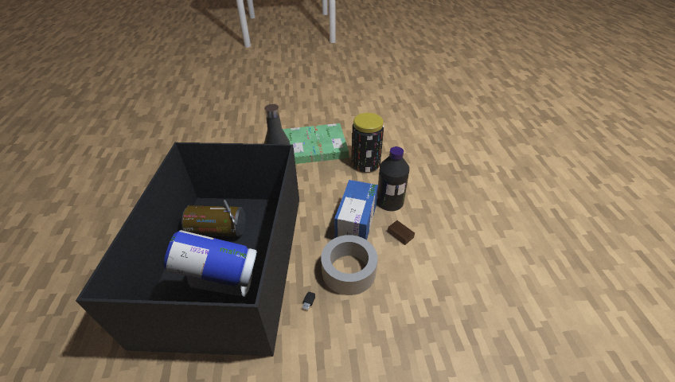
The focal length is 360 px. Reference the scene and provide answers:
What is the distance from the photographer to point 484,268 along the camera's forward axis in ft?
2.43

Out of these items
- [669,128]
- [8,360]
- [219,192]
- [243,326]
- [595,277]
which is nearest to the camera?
[243,326]

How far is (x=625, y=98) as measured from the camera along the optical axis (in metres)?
1.24

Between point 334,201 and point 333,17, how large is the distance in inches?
39.85

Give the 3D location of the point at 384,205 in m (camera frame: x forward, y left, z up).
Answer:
(0.853, -0.113, -0.035)

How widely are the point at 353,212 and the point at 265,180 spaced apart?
23.2cm

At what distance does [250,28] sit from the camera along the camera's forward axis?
69.01 inches

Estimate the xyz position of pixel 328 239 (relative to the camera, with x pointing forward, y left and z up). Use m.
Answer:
(0.797, 0.020, -0.109)

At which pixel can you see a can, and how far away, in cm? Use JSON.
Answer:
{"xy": [213, 220], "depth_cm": 75.9}

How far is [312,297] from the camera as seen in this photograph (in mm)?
685

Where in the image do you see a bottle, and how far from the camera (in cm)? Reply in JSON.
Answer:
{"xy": [392, 181], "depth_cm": 79.3}

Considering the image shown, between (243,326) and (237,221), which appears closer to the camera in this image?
(243,326)

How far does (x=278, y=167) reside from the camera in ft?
2.67

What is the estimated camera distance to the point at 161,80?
1358 mm

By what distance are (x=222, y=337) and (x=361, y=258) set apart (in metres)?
0.31

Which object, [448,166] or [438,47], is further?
[438,47]

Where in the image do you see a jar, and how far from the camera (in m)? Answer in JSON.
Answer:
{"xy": [367, 142], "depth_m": 0.888}

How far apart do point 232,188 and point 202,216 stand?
12.3 centimetres

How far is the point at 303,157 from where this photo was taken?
0.98m

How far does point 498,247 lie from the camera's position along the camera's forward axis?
30.63 inches
